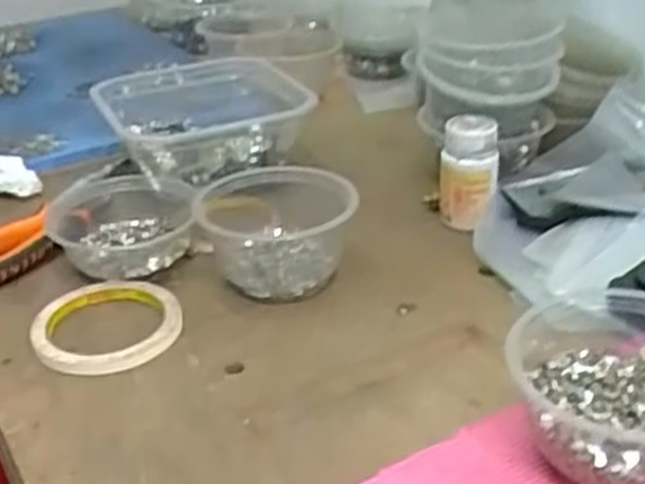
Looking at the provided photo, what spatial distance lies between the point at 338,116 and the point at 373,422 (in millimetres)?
515

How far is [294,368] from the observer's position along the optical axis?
527 mm

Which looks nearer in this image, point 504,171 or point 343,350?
point 343,350

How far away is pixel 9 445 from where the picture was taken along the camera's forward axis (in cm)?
48.0

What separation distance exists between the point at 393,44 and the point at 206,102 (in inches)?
9.63

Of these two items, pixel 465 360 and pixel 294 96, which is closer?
pixel 465 360

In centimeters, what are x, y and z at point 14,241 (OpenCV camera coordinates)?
(-23.2, 0.0, 63.7)

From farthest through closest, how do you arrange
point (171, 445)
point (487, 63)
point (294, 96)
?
point (294, 96) → point (487, 63) → point (171, 445)

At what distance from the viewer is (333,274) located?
61.2 cm

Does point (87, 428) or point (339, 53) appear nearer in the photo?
point (87, 428)

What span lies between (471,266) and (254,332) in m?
0.172

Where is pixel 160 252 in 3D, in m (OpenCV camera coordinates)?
(-0.117, 0.008, 0.612)

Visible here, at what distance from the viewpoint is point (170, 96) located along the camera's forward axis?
782mm

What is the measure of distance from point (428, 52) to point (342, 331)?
0.251 metres

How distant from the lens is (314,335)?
0.558m

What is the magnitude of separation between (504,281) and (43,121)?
0.509 metres

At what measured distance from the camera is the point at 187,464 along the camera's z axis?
1.495 ft

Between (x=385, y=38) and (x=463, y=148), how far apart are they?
34.9 cm

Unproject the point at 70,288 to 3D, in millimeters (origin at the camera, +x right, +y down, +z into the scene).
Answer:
(-182, 34, 611)

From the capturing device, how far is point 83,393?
1.674 ft

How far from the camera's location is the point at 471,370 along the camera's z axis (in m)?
0.521

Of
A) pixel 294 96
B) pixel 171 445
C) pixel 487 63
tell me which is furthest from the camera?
pixel 294 96

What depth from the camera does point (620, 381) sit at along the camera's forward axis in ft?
1.447
